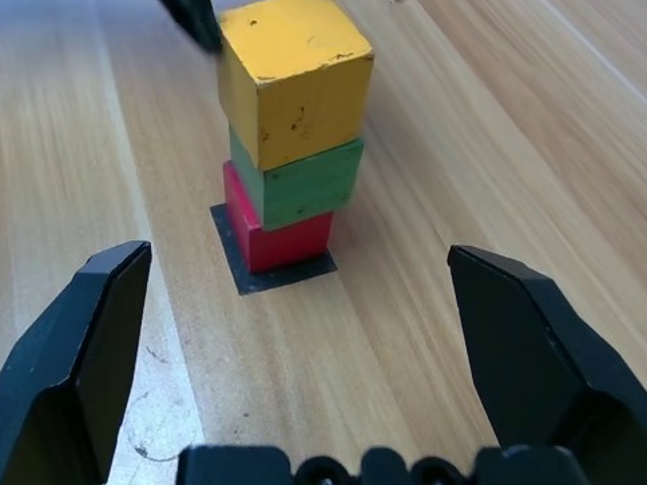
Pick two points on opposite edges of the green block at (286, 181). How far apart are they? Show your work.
True size ≈ 4.6 cm
Opposite edges: (240, 179), (353, 186)
Apparent size = √((353 − 240)² + (186 − 179)²) = 113 px
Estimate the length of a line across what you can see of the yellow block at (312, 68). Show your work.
True size ≈ 5.5 cm
Opposite edges: (221, 99), (372, 49)
Apparent size = √((372 − 221)² + (99 − 49)²) = 159 px
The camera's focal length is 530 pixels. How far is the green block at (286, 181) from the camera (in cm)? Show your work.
Distance = focal length × true size / apparent size = 530 × 4.6 / 113 = 21.6 cm
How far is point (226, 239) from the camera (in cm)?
26.6
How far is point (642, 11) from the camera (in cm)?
36.6
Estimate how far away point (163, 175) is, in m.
0.288
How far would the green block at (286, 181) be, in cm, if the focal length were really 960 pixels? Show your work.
Distance = focal length × true size / apparent size = 960 × 4.6 / 113 = 39.1 cm
